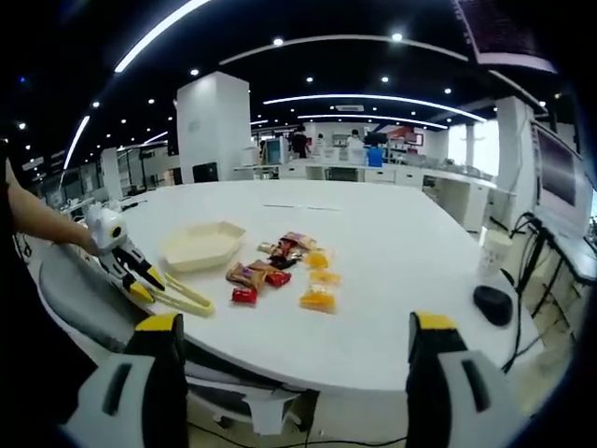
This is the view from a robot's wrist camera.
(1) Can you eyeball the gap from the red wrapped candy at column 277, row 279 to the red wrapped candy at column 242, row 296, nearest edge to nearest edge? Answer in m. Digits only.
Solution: 0.032
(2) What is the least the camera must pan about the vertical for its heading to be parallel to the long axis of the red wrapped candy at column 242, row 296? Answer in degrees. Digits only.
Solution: 89
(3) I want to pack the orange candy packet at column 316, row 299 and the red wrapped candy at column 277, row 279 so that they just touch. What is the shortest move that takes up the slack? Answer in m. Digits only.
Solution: 0.045
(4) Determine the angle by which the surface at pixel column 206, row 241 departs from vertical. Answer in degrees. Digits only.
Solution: 88
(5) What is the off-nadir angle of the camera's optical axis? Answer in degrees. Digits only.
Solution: 68
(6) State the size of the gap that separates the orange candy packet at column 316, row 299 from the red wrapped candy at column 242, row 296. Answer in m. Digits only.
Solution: 0.064
